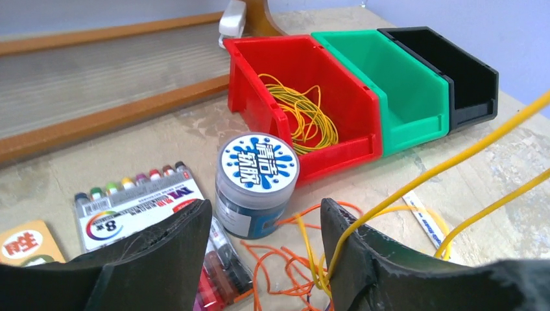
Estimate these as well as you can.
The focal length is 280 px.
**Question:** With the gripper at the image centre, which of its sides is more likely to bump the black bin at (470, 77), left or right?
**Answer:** right

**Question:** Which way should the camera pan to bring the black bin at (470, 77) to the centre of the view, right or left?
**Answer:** right

